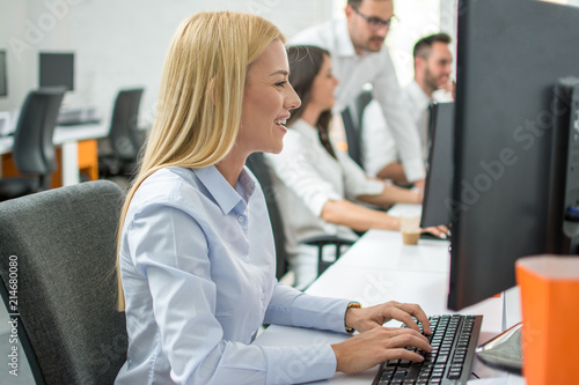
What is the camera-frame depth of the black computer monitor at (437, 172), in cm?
156.1
